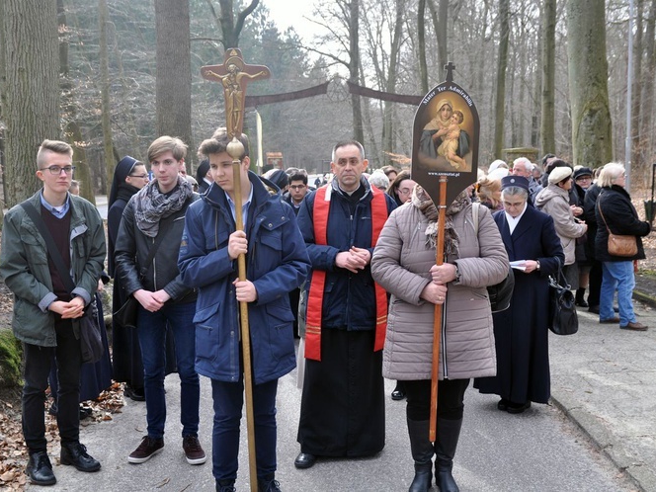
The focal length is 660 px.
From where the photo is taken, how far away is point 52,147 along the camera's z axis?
439 centimetres

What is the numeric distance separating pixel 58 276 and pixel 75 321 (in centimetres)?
32

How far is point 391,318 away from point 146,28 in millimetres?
31893

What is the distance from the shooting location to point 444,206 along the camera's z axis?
3.95m

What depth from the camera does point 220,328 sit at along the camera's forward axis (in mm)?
3735

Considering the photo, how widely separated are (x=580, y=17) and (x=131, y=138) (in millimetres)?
19550

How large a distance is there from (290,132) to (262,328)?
6079 cm

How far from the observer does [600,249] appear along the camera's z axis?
8.44 meters

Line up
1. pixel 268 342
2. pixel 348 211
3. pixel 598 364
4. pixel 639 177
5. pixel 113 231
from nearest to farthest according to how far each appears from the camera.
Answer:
1. pixel 268 342
2. pixel 348 211
3. pixel 113 231
4. pixel 598 364
5. pixel 639 177

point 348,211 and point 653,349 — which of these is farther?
point 653,349

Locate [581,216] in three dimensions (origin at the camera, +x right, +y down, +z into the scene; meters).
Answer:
(3.66, -0.42, 9.52)

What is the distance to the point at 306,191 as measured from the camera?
9047mm

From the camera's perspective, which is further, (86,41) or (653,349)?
(86,41)

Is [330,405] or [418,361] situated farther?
[330,405]

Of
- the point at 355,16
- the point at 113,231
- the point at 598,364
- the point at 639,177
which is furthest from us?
the point at 639,177

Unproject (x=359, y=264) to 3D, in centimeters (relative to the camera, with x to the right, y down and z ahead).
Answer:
(21, 12, 435)

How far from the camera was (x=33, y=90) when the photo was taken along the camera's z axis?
7.53 meters

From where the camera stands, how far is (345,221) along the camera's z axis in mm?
4613

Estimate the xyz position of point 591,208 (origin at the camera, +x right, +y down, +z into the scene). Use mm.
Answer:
(3773, -531, 9447)

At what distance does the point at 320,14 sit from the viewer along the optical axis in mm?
29563

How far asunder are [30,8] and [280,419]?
5.51 metres

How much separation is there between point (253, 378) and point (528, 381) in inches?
112

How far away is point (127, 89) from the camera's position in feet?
84.2
